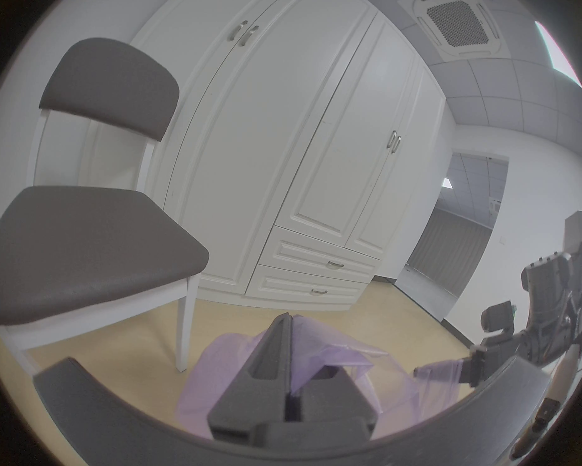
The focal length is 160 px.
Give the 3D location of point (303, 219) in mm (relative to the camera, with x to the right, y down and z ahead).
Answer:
(52, -58, 666)

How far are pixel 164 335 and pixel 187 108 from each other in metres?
0.751

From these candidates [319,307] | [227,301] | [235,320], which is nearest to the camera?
[235,320]

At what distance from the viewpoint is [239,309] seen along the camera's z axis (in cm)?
71.7

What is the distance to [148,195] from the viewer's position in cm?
42.8

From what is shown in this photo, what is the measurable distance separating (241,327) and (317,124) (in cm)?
87.4

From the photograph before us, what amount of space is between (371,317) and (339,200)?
39.67 inches

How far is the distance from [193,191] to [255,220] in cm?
24.2

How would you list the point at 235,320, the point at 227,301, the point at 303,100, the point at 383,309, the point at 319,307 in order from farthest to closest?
the point at 383,309 → the point at 319,307 → the point at 227,301 → the point at 235,320 → the point at 303,100

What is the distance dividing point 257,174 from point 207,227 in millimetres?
258

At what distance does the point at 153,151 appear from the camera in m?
0.381

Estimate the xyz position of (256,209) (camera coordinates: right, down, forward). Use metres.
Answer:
(-0.127, -0.085, 0.583)

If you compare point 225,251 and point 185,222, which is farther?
point 225,251

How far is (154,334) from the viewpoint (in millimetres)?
391

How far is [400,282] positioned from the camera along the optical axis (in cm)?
260.4

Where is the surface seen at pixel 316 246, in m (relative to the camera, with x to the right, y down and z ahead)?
(0.117, 0.064, 0.741)

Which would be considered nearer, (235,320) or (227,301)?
(235,320)

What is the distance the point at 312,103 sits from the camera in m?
0.492

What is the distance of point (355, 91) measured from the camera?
0.514 m

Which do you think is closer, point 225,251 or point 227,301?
point 225,251

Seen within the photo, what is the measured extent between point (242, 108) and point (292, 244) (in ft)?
1.794

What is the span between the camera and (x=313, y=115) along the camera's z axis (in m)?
0.513

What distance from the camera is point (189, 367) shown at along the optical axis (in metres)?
0.365
